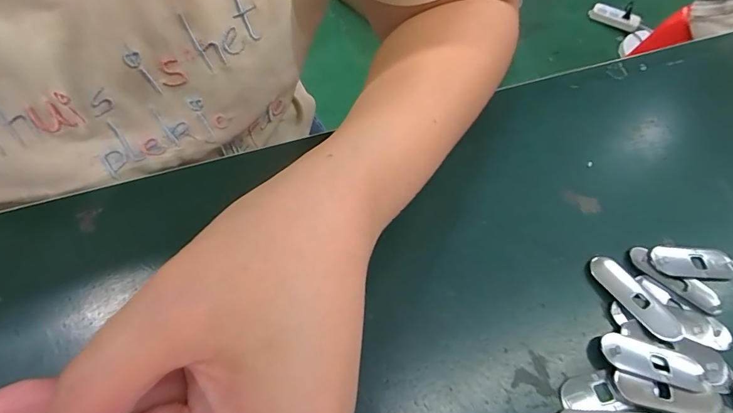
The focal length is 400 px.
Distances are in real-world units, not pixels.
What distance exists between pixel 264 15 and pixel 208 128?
7.8cm

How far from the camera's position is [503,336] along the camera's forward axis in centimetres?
21.4

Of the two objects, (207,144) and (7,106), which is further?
(207,144)

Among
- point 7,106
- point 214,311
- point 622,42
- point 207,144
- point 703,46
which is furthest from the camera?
point 622,42

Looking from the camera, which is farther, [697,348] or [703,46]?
[703,46]

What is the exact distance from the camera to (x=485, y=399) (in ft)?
0.648

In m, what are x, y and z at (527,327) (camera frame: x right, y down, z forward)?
(0.084, 0.064, 0.218)

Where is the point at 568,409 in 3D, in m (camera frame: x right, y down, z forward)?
(0.095, 0.096, 0.198)

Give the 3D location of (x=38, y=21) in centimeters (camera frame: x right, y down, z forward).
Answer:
(-13.4, -7.5, 15.1)

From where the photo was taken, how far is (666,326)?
8.55 inches

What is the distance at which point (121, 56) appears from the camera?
0.610 feet

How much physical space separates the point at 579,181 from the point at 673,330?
100 mm

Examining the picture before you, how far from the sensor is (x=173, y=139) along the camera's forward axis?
23.5 centimetres

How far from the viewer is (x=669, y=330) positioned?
0.217 meters

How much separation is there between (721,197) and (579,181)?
93 millimetres

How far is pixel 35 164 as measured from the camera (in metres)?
0.199

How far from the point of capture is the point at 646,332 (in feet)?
0.711

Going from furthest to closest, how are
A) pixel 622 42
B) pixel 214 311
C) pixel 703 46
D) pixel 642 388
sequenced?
pixel 622 42 > pixel 703 46 > pixel 642 388 > pixel 214 311

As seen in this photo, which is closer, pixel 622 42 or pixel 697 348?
pixel 697 348

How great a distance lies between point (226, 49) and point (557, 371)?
0.774 feet

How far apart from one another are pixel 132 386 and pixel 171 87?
6.46 inches

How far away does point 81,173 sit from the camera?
0.721ft
